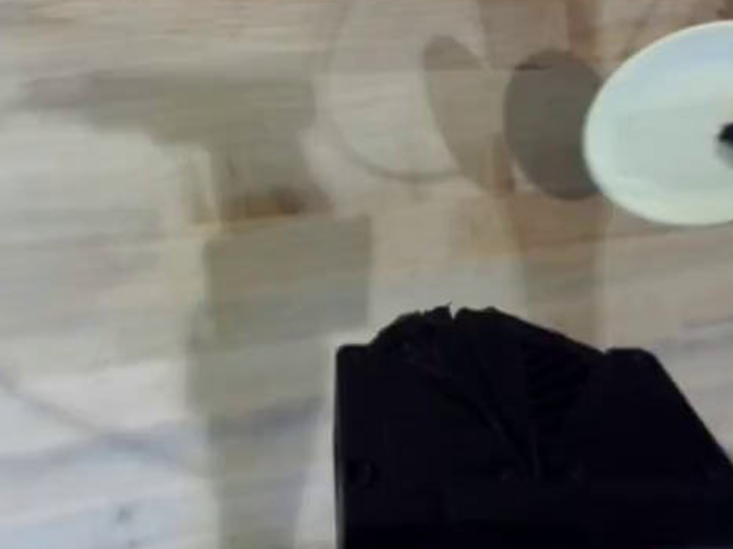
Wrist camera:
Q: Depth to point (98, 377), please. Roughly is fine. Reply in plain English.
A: Maybe 14 in.
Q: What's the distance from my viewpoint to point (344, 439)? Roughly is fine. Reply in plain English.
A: Roughly 5 in.
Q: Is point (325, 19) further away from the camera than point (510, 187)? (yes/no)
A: No
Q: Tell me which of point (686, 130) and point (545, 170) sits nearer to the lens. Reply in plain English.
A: Point (686, 130), by the look of it.
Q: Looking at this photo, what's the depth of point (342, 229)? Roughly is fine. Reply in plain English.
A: Maybe 16 in.
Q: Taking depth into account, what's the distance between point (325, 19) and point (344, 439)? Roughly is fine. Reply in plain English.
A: 12 in
